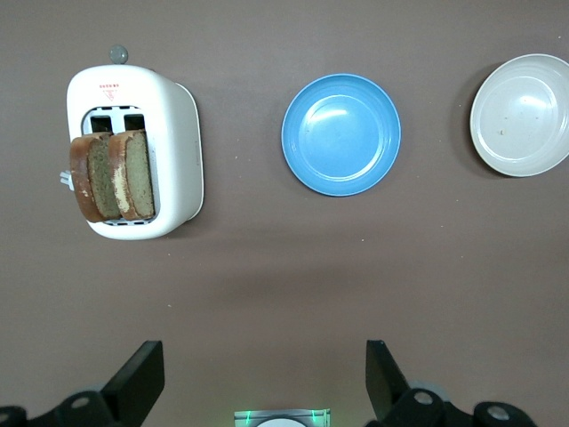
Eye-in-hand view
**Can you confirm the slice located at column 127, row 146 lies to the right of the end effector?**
No.

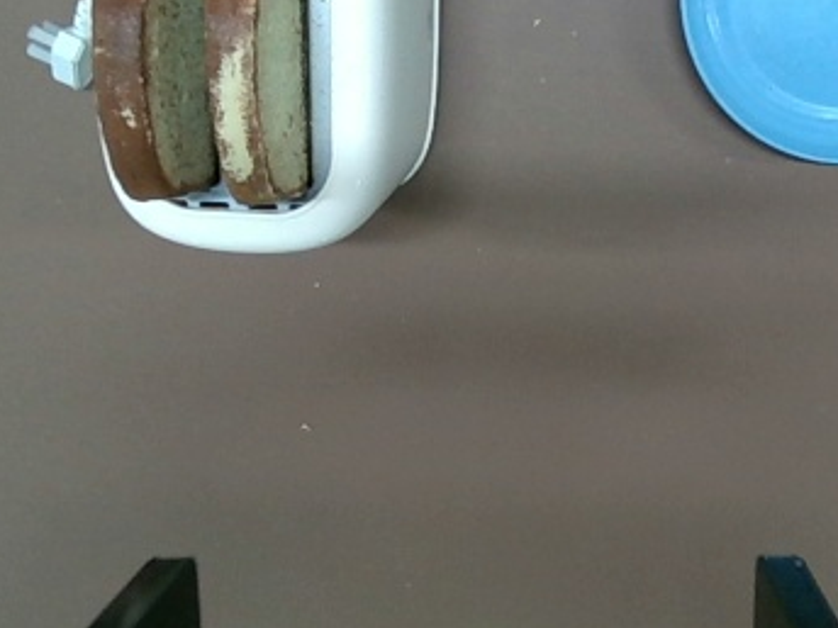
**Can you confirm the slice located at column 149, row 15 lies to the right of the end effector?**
No.

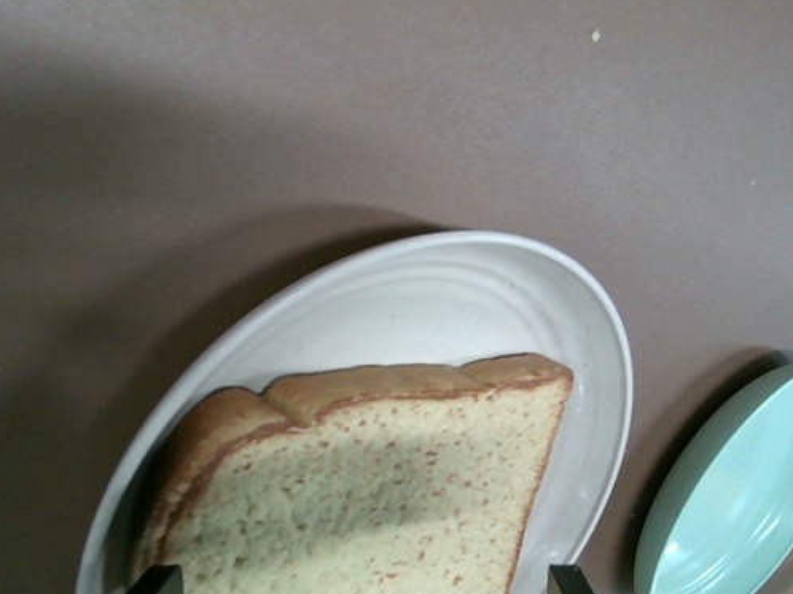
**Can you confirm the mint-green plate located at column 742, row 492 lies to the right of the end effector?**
Yes.

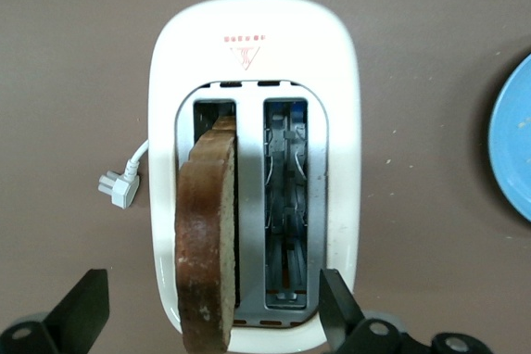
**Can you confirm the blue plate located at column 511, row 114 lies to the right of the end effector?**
Yes.

